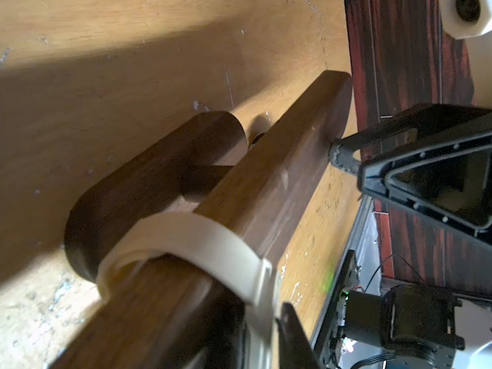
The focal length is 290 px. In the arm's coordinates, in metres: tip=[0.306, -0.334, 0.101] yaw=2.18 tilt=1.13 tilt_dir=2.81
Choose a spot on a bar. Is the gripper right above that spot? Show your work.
Bar: at (279, 166)
Spot straight below the gripper: (94, 273)
Error right in the picture ≈ 0.022 m
Error up in the picture ≈ 0.046 m
Picture right, in the arm's axes = (cos(yaw), sin(yaw)) = (cos(2.18), sin(2.18)) = (-0.572, 0.820)
Picture up, in the arm's axes = (-sin(yaw), cos(yaw)) = (-0.820, -0.572)
Move = error right × picture right + error up × picture up = 0.022 × (-0.572, 0.820) + 0.046 × (-0.820, -0.572) = (-0.050, -0.008) m
Goal = tip + move = (0.306, -0.334) + (-0.050, -0.008) = (0.256, -0.342) m
Distance to move = √((-0.050)² + (-0.008)²) = 0.051 m
Lined up (within 0.02 m)? 0.051 ≥ 0.02, so no
